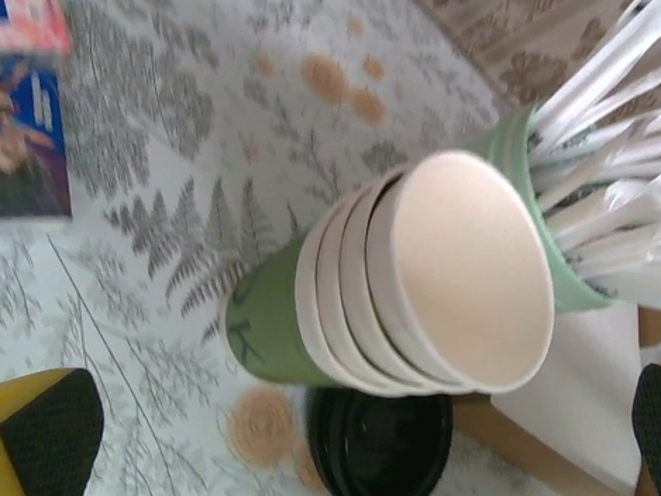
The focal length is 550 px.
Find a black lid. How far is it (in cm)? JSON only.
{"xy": [381, 450], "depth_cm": 30.8}
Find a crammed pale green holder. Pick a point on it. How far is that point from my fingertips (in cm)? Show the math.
Where the fingertips would meet: pixel (366, 392), depth ≈ 9.4 cm
Crammed pale green holder: pixel (502, 144), depth ≈ 25.8 cm
Ahead = object depth − fingertip depth = 25.8 − 9.4 = 16.4 cm
Right of the fingertips ≈ 6.7 cm
Down from the fingertips ≈ -5.6 cm
Total distance = √(ahead² + right² + down²) = √(16.4² + 6.7² + (-5.6)²) = 18.6 cm
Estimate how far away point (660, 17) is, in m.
0.235
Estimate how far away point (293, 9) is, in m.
0.409
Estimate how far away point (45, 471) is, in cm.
8.0
